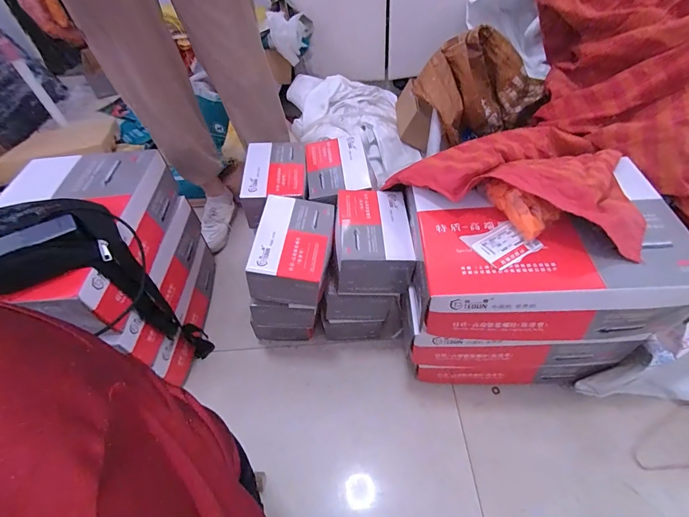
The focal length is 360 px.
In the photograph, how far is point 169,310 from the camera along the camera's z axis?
73.4 cm

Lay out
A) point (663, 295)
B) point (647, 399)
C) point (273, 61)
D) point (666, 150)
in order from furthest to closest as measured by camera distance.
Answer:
point (273, 61)
point (647, 399)
point (666, 150)
point (663, 295)

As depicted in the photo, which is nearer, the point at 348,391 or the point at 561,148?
the point at 561,148

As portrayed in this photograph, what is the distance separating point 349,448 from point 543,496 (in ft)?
1.217

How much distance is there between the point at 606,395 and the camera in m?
0.720

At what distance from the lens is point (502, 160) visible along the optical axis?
25.36 inches

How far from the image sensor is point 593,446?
0.696 m

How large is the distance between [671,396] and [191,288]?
104.9 centimetres

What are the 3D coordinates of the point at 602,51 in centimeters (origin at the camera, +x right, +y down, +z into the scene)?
(51.0, -41.1, 71.0)

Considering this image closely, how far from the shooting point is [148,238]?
0.708 metres

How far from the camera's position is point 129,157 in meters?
0.747

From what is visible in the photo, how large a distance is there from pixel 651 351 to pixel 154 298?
0.891 m

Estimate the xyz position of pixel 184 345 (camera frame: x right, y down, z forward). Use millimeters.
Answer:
(-379, 206, 848)

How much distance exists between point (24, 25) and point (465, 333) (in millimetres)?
1924

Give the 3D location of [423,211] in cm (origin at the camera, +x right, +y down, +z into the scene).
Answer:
(13.5, -8.0, 60.9)

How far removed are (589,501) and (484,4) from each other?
4.462ft

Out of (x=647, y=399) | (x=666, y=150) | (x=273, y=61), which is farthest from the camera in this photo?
(x=273, y=61)

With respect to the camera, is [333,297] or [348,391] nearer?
[333,297]

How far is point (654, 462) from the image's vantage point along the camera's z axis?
0.665 m

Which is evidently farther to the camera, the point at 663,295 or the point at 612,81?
the point at 612,81

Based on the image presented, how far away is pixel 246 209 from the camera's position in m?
0.742

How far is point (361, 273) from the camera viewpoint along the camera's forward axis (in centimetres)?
63.7

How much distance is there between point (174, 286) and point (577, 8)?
1.017 metres
